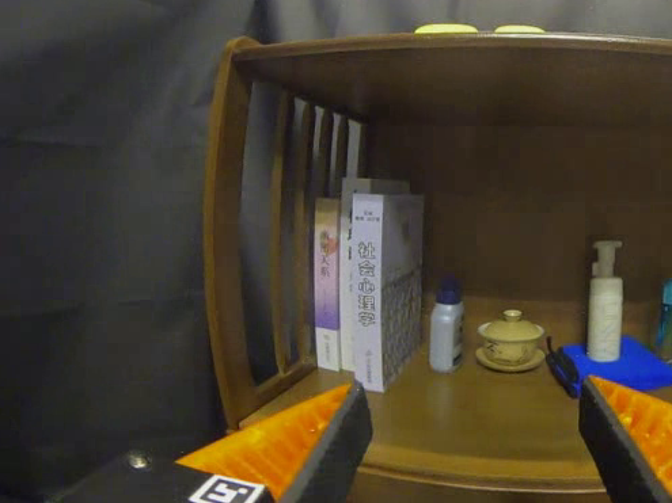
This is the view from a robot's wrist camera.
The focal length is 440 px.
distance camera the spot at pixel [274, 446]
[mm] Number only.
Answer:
114
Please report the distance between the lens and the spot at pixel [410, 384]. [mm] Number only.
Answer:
500
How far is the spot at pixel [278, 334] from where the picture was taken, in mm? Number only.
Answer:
464
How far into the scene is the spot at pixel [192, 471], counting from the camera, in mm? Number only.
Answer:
90
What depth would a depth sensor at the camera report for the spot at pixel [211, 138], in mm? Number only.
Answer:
345
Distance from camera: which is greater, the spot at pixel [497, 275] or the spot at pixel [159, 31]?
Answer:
spot at pixel [159, 31]
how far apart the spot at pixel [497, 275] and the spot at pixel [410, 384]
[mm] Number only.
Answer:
228
